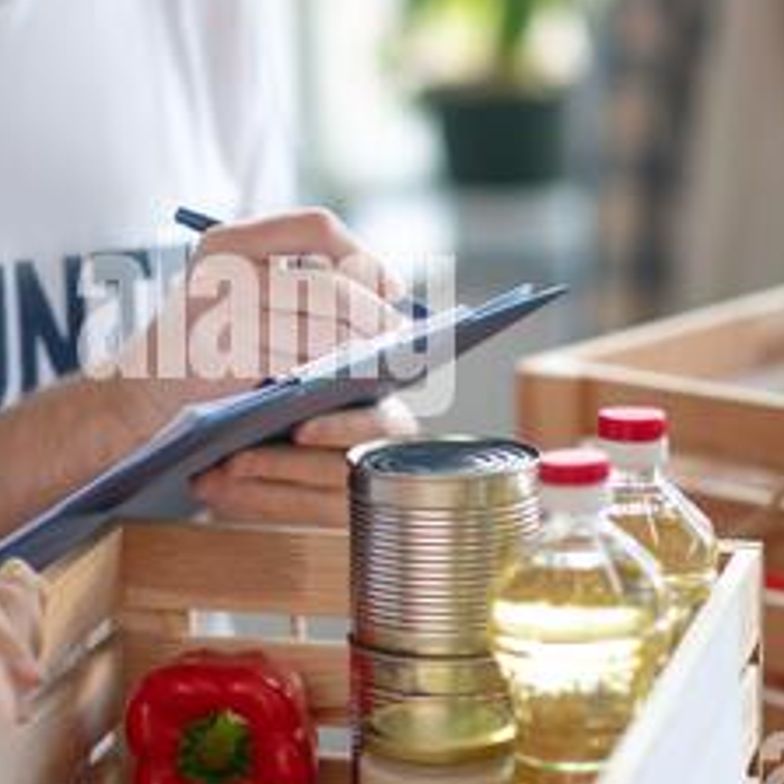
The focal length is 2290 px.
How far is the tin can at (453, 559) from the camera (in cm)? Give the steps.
Endpoints: (445, 435), (445, 657)
Actual size ~ 9.6 cm
Size in the image = 657 - 435 = 222 px
Distance from the camera = focal length * actual size / size in the image = 2290 * 9.6 / 222 = 99.0 cm
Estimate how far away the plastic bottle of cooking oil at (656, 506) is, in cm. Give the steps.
Endpoints: (606, 407), (694, 616)
Actual size ~ 10.3 cm
Size in the image = sqrt((694 - 606)**2 + (616 - 407)**2) = 227 px
Distance from the camera = focal length * actual size / size in the image = 2290 * 10.3 / 227 = 103.9 cm
